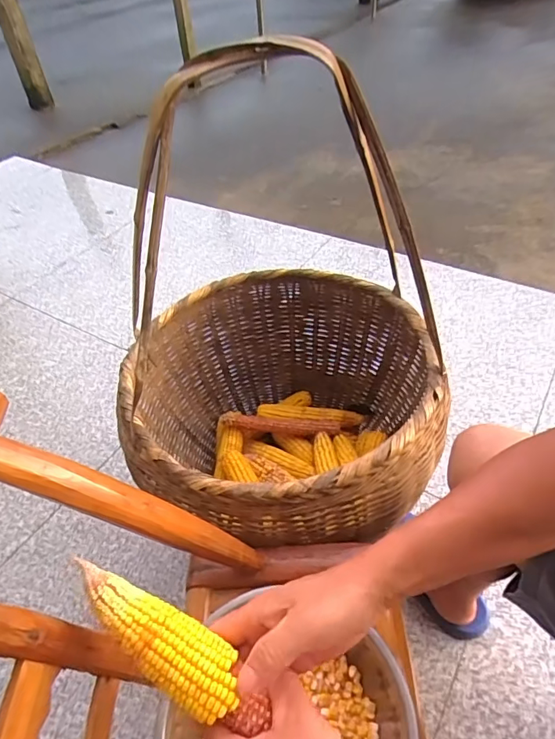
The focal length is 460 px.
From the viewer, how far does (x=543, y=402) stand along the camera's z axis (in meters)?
1.10

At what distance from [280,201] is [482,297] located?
1.04 meters

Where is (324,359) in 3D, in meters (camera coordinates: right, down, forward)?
(0.106, -0.022, 1.041)

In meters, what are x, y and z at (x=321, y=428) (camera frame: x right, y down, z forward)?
(0.093, 0.125, 0.968)

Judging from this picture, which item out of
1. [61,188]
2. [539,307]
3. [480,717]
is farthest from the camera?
[61,188]

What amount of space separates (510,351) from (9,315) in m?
1.49

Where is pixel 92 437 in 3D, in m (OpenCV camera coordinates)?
(-0.449, 0.164, 1.116)

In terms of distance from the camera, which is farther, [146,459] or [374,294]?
[374,294]

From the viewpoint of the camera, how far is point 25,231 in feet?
5.85

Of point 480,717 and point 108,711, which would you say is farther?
point 480,717

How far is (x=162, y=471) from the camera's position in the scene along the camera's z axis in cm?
59.8

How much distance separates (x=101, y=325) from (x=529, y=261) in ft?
4.86

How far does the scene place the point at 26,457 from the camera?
1.202ft

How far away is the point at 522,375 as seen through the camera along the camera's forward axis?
3.853ft

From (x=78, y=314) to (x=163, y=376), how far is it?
70.0 centimetres

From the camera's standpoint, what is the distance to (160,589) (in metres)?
0.86

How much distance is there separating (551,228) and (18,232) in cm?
210.7

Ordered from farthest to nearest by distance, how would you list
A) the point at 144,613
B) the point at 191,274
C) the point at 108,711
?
the point at 191,274
the point at 108,711
the point at 144,613

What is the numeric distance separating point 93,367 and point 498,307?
117.8 centimetres

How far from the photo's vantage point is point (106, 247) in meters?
1.70

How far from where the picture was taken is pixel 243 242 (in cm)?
166.7

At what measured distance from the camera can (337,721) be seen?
453 mm
